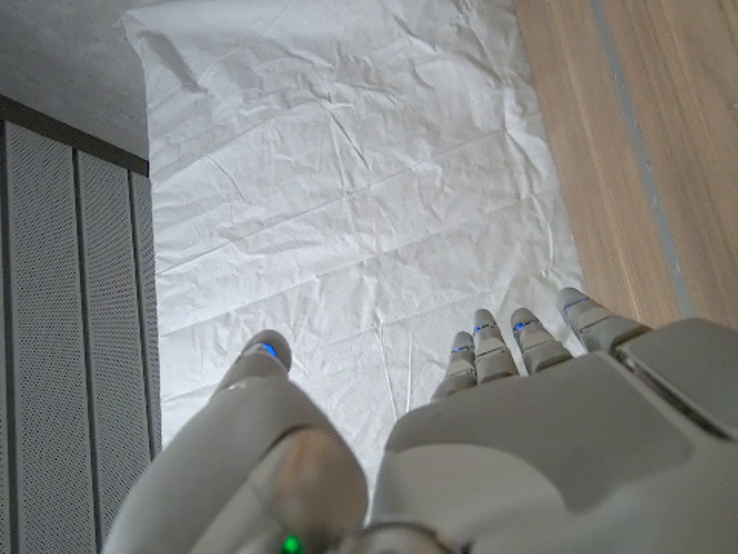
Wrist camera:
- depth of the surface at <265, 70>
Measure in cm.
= 76.9
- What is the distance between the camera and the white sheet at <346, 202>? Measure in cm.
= 64.6
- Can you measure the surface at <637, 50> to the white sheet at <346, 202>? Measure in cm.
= 47.6
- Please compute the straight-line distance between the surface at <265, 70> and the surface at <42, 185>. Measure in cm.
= 109.4
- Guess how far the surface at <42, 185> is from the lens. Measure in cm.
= 135.3
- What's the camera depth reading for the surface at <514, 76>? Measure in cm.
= 55.6
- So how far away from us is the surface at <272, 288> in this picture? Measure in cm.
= 68.1
